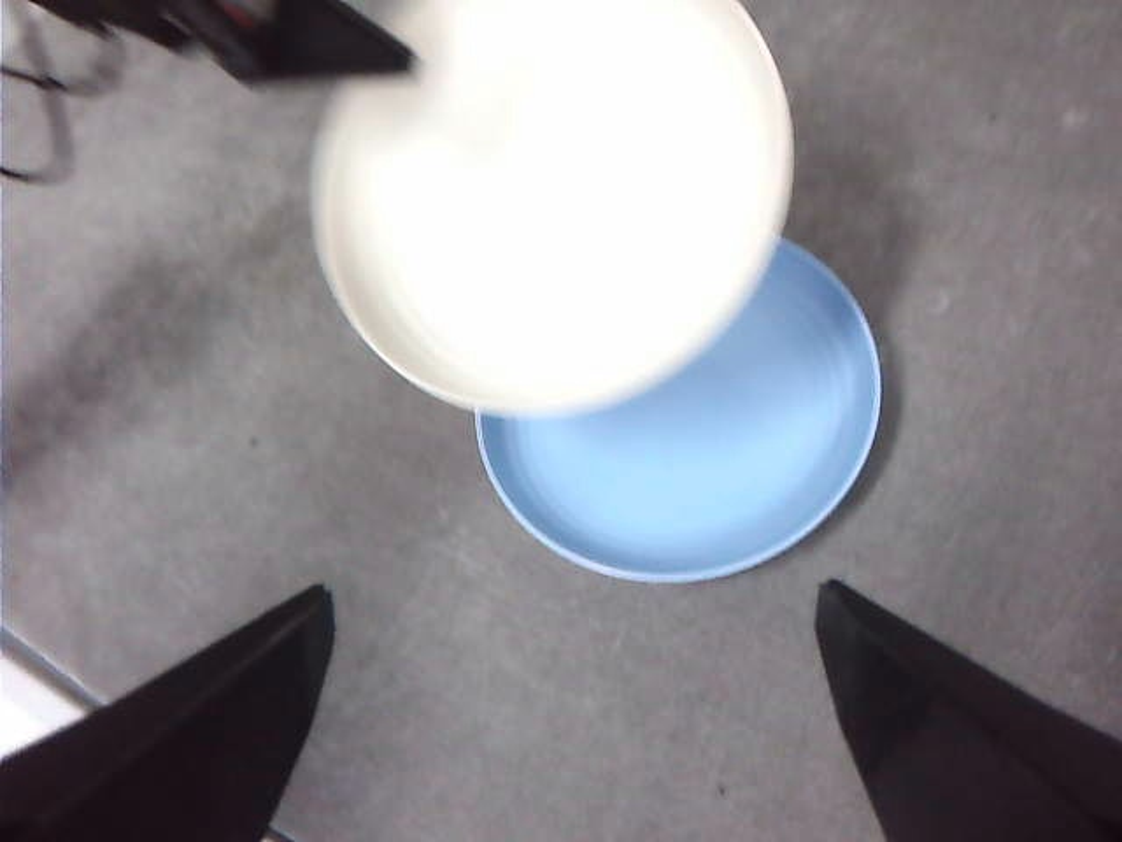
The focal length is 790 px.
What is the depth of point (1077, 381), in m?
0.38
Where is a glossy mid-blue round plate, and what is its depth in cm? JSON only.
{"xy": [702, 460], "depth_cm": 39.5}
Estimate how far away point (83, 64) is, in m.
0.68
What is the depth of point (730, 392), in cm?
40.9
